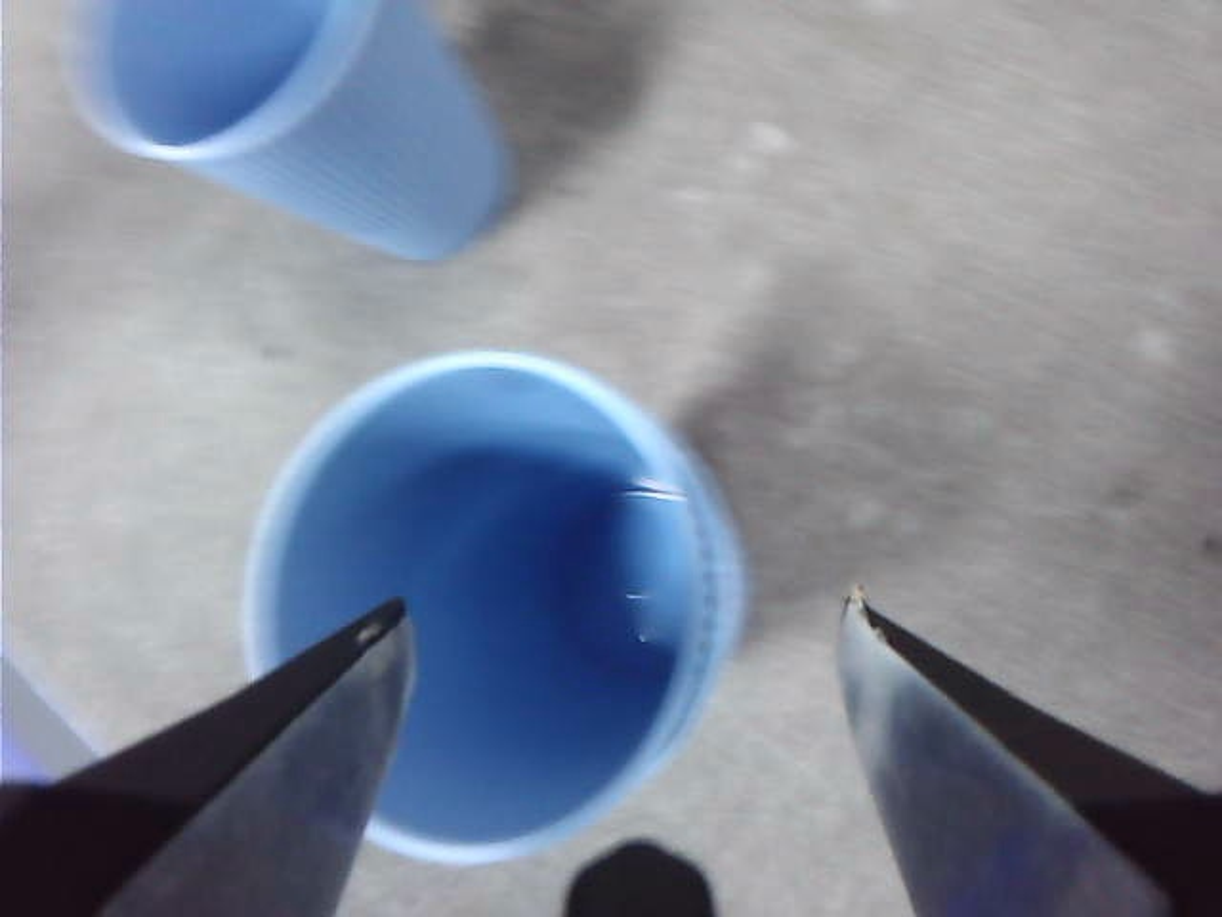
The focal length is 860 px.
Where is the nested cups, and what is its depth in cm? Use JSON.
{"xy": [476, 575], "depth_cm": 20.6}
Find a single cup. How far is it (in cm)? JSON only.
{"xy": [287, 117], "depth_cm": 19.9}
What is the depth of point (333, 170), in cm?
22.3
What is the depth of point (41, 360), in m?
0.348
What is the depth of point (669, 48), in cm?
28.6
